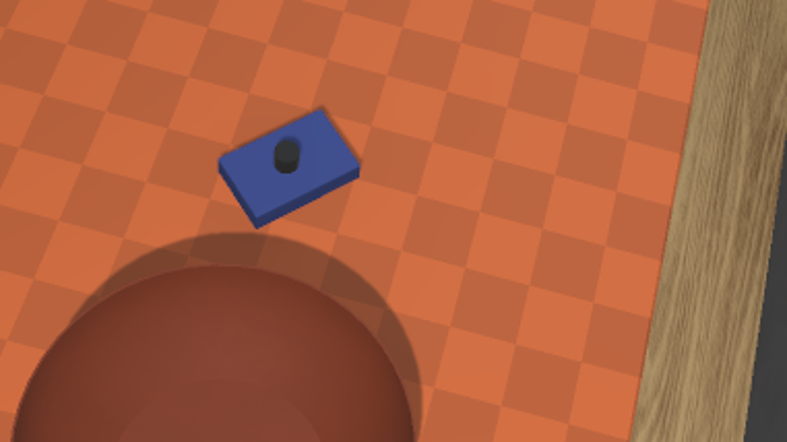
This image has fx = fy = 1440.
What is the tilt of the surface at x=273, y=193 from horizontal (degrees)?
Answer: 1
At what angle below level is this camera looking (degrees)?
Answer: 62
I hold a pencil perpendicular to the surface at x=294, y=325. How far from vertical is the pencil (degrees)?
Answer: 57
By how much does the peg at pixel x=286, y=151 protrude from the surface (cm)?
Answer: 1.3
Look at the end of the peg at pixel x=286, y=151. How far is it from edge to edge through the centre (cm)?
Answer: 1.4
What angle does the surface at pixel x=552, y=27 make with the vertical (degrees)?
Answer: 90
